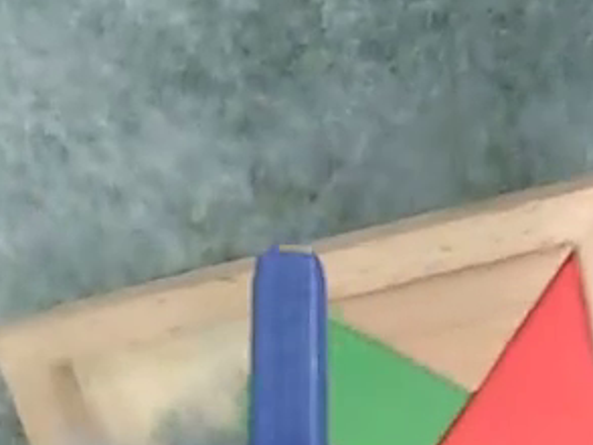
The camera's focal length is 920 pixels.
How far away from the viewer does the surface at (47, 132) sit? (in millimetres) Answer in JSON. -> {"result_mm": 164}
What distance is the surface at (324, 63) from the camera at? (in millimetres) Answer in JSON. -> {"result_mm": 157}
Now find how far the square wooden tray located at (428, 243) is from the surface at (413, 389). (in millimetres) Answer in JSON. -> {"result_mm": 28}
